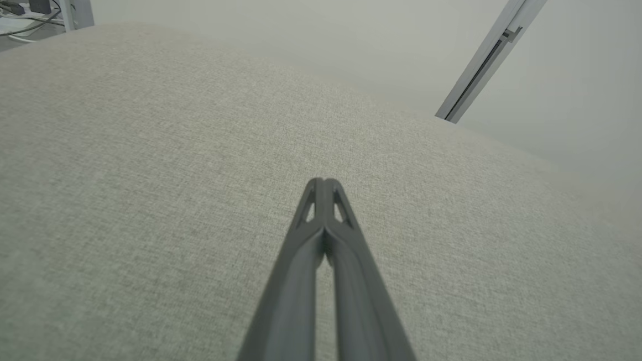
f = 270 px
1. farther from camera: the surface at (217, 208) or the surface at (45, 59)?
the surface at (45, 59)
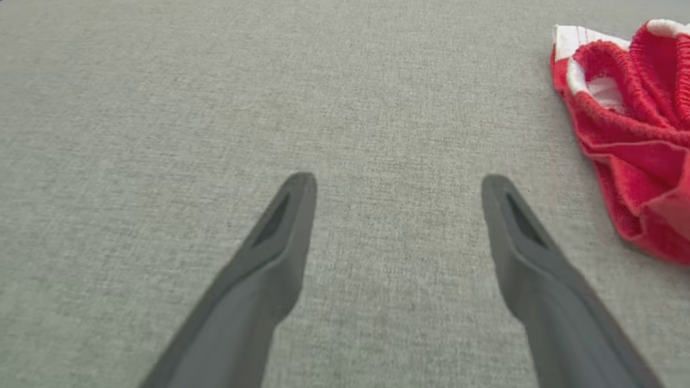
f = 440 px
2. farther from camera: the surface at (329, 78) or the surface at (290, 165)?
the surface at (329, 78)
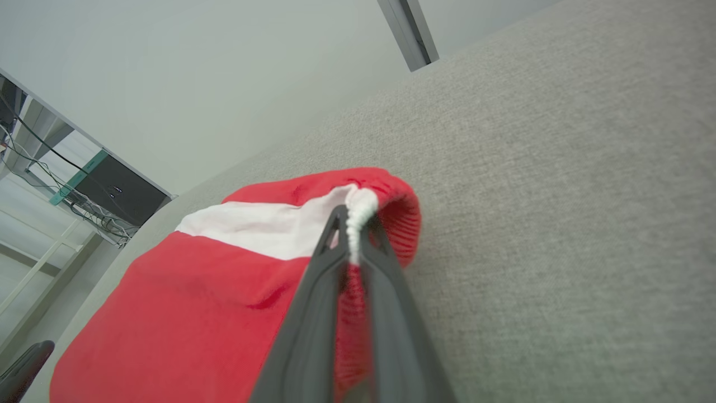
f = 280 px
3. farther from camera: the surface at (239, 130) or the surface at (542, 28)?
the surface at (239, 130)
